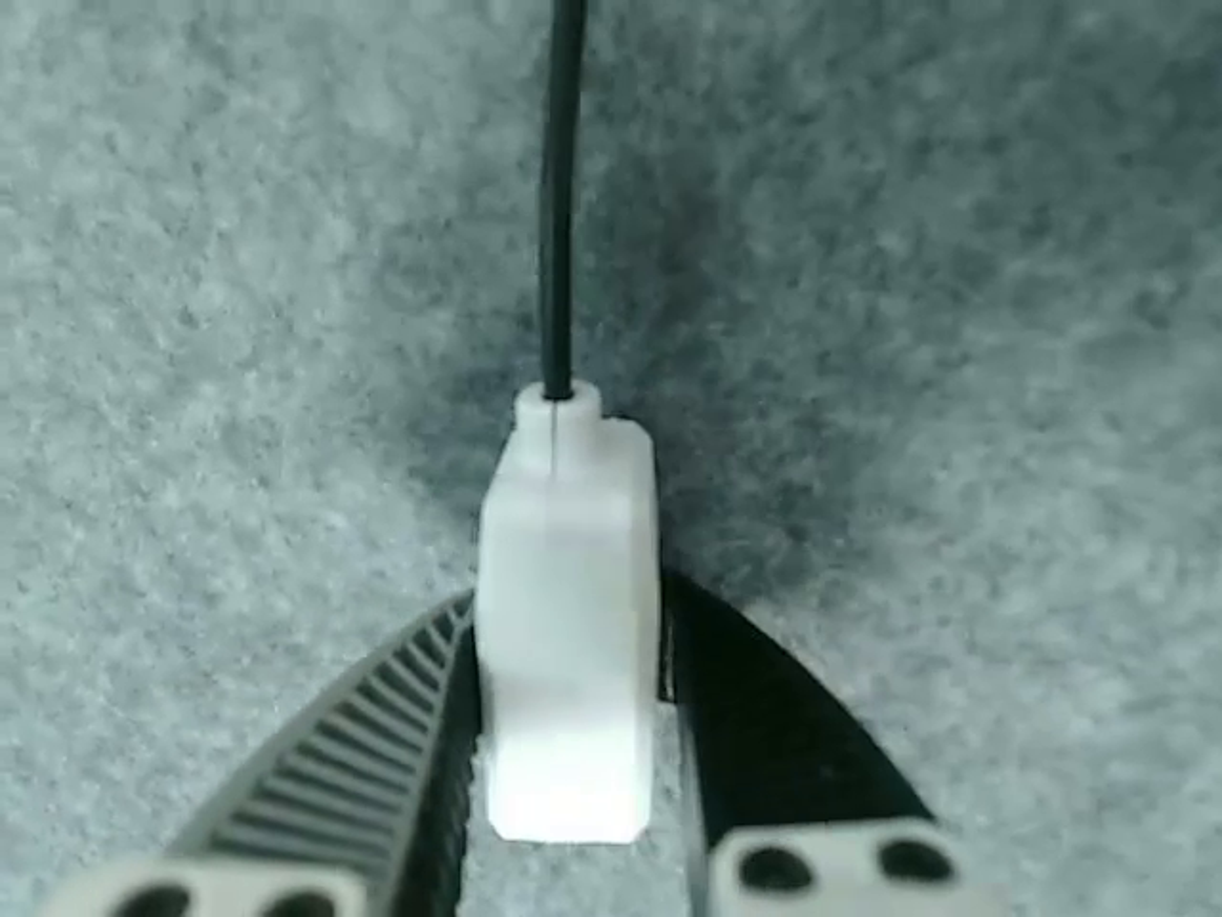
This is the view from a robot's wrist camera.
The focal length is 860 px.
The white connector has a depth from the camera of 10 centimeters.
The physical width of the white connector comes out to 2 centimeters.
